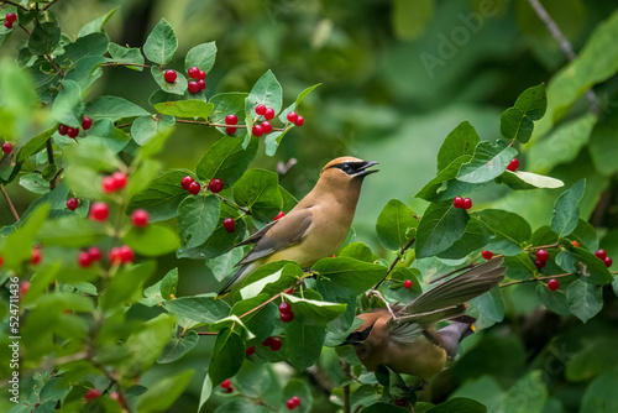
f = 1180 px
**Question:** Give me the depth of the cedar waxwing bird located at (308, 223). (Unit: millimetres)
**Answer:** Roughly 836 mm from the viewpoint.

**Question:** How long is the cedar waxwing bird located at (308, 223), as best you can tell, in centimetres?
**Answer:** I'd put the cedar waxwing bird located at (308, 223) at 15.0 cm.

